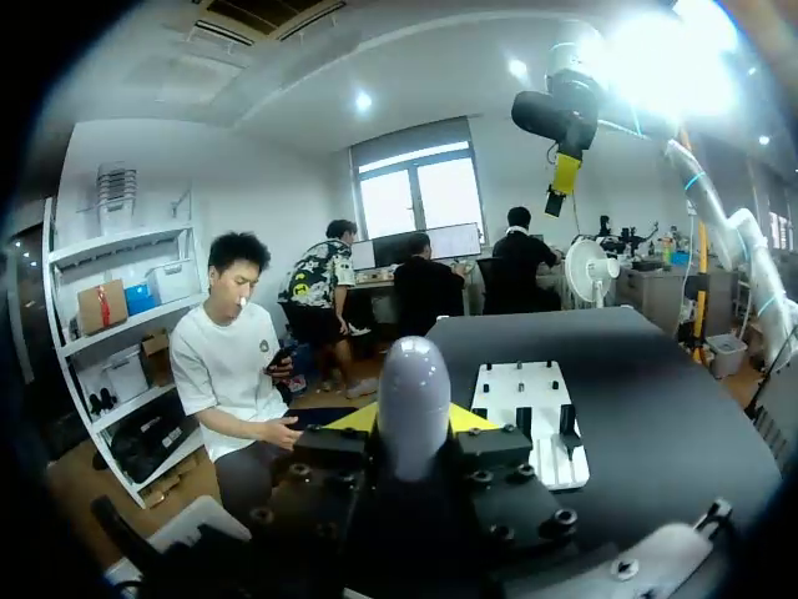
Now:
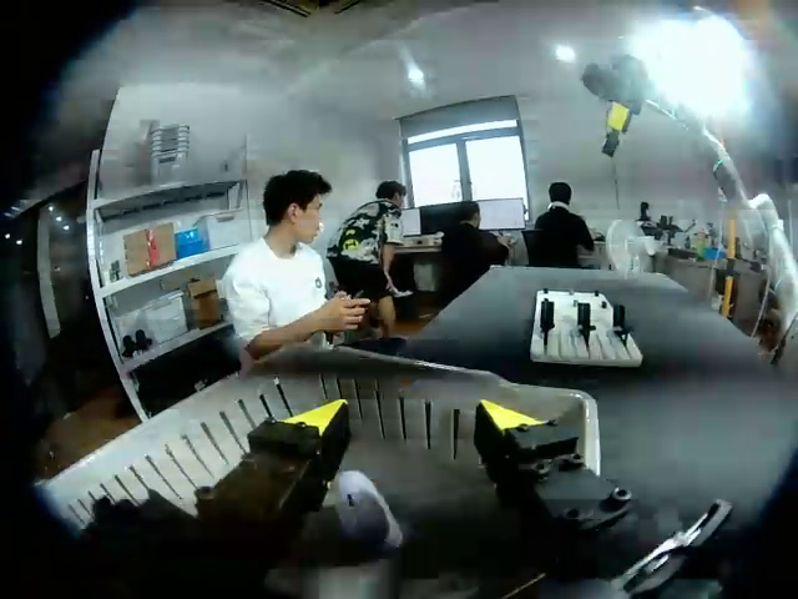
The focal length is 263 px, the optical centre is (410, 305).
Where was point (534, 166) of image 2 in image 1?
[488, 188]
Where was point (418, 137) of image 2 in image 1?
[369, 166]
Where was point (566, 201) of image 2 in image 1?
[525, 225]
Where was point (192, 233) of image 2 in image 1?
[142, 288]
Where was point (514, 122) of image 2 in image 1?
[465, 144]
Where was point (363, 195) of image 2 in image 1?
[314, 230]
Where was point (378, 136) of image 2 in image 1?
[329, 167]
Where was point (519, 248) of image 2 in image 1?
[475, 277]
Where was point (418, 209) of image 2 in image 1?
[371, 241]
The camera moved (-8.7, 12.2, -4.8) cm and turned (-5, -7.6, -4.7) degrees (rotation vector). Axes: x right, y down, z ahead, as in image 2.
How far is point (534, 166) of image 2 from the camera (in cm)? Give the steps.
Same point in image 1: (488, 188)
Lens distortion: too large to triangulate
Depth ≈ 250.8 cm
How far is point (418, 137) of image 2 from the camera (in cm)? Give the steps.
Same point in image 1: (369, 166)
Lens distortion: too large to triangulate
Depth ≈ 314.2 cm
